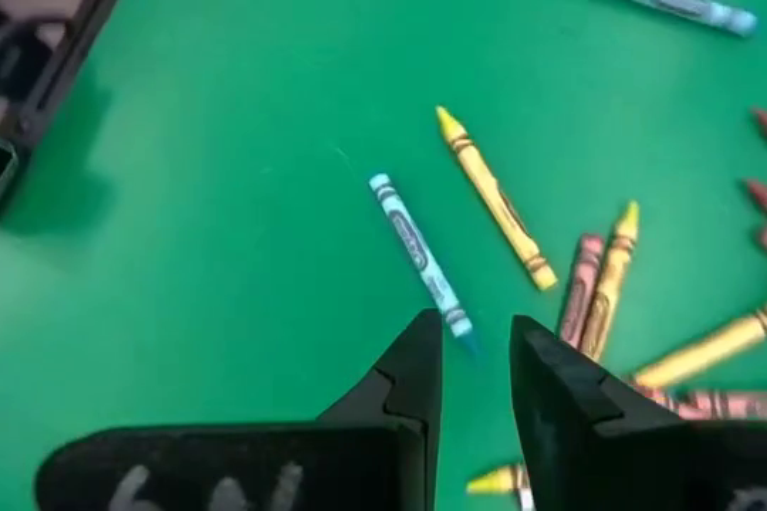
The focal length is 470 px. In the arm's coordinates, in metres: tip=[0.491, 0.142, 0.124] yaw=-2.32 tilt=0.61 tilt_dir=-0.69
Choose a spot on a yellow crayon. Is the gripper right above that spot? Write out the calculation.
Yellow crayon: at (493, 199)
Spot straight below the gripper: (467, 354)
Offset right in the picture ≈ 0.012 m
Offset up in the picture ≈ 0.066 m
Picture right, in the arm's axes = (cos(yaw), sin(yaw)) = (cos(-2.32), sin(-2.32)) = (-0.681, -0.732)
Picture up, in the arm's axes = (-sin(yaw), cos(yaw)) = (0.732, -0.681)
Move = offset right * picture right + offset up * picture up = 0.012 * (-0.681, -0.732) + 0.066 * (0.732, -0.681) = (0.040, -0.054) m
Goal = tip + move = (0.491, 0.142) + (0.040, -0.054) = (0.531, 0.088) m
Length of the move = sqrt(0.040^2 + (-0.054)^2) = 0.067 m
Lined up (within 0.02 m)? 0.067 >= 0.02, so no
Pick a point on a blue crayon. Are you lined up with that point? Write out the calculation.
Blue crayon: at (418, 256)
Spot straight below the gripper: (467, 354)
Offset right in the picture ≈ -0.020 m
Offset up in the picture ≈ 0.041 m
Picture right, in the arm's axes = (cos(yaw), sin(yaw)) = (cos(-2.32), sin(-2.32)) = (-0.681, -0.732)
Picture up, in the arm's axes = (-sin(yaw), cos(yaw)) = (0.732, -0.681)
Move = offset right * picture right + offset up * picture up = -0.020 * (-0.681, -0.732) + 0.041 * (0.732, -0.681) = (0.044, -0.013) m
Goal = tip + move = (0.491, 0.142) + (0.044, -0.013) = (0.535, 0.129) m
Length of the move = sqrt(0.044^2 + (-0.013)^2) = 0.046 m
Lined up (within 0.02 m)? 0.046 >= 0.02, so no
